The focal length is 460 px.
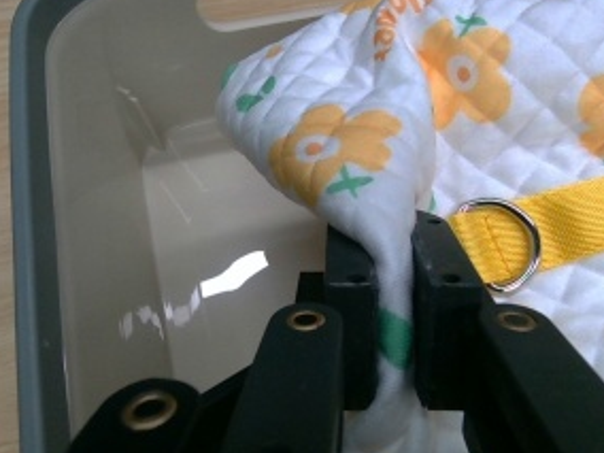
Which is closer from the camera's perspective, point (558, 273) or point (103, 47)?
point (558, 273)

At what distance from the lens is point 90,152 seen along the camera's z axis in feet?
0.543

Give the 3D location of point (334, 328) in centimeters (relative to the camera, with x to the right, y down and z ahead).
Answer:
(0.5, 1.5, 6.7)

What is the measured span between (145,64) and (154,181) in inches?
2.08

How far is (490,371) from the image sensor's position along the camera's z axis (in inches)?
2.48

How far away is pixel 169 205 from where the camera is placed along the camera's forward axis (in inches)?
8.54

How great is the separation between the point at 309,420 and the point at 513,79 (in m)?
0.109

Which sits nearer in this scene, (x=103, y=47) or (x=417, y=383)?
(x=417, y=383)

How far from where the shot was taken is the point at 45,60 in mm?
154

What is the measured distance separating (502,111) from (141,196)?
154 millimetres

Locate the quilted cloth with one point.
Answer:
[568, 105]

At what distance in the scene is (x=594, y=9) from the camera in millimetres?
146

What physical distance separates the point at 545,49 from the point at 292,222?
12.5 cm

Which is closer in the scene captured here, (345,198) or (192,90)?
(345,198)

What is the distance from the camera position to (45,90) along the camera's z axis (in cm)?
14.9

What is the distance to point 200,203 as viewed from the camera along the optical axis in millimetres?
218

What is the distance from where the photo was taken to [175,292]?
20.0cm

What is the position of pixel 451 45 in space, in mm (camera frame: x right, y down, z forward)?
(41, -49, 122)
